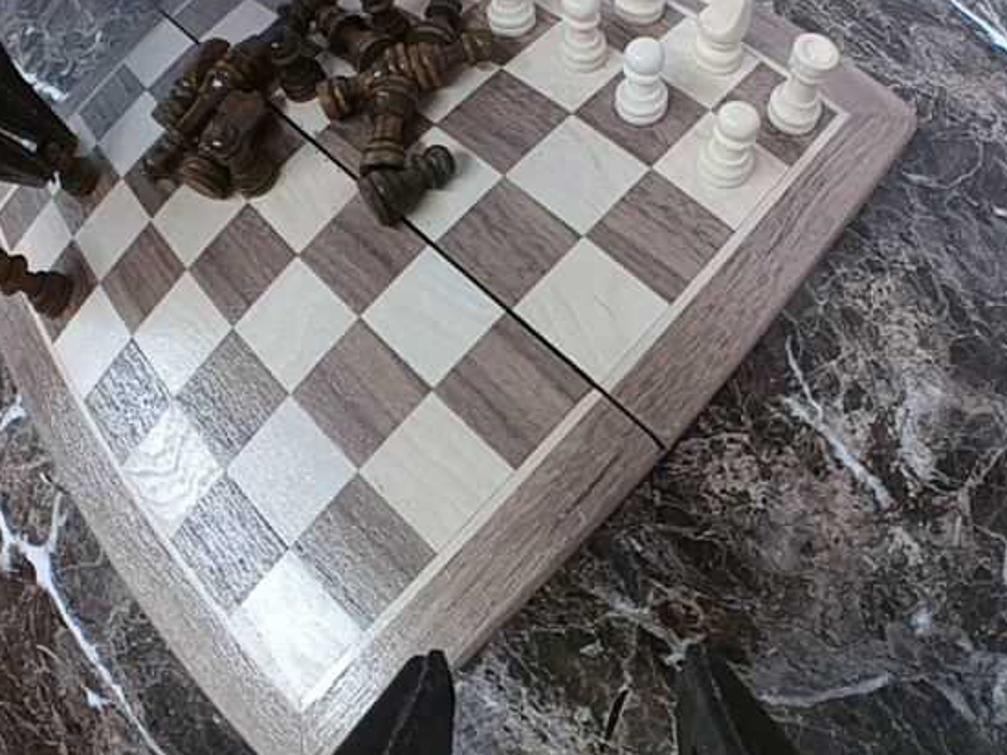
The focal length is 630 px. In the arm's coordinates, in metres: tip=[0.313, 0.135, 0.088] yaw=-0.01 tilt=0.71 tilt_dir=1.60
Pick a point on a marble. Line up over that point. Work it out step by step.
Marble: at (903, 519)
Spot straight below the gripper: (575, 619)
Error right in the image ≈ 0.101 m
Error up in the image ≈ 0.024 m
Image right, in the arm's axes = (cos(yaw), sin(yaw)) = (cos(-0.01), sin(-0.01)) = (1.000, -0.010)
Image up, in the arm's axes = (-sin(yaw), cos(yaw)) = (0.010, 1.000)
Move = error right × image right + error up × image up = 0.101 × (1.000, -0.010) + 0.024 × (0.010, 1.000) = (0.101, 0.023) m
Goal = tip + move = (0.313, 0.135) + (0.101, 0.023) = (0.414, 0.158) m
Length of the move = √(0.101² + 0.023²) = 0.104 m
Lined up already (within 0.02 m)? 0.104 ≥ 0.02, so no
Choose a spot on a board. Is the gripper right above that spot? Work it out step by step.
Board: at (332, 429)
Spot straight below the gripper: (575, 619)
Error right in the image ≈ -0.065 m
Error up in the image ≈ 0.051 m
Image right, in the arm's axes = (cos(yaw), sin(yaw)) = (cos(-0.01), sin(-0.01)) = (1.000, -0.010)
Image up, in the arm's axes = (-sin(yaw), cos(yaw)) = (0.010, 1.000)
Move = error right × image right + error up × image up = -0.065 × (1.000, -0.010) + 0.051 × (0.010, 1.000) = (-0.064, 0.052) m
Goal = tip + move = (0.313, 0.135) + (-0.064, 0.052) = (0.249, 0.187) m
Length of the move = √((-0.064)² + 0.052²) = 0.082 m
Lined up (within 0.02 m)? 0.082 ≥ 0.02, so no
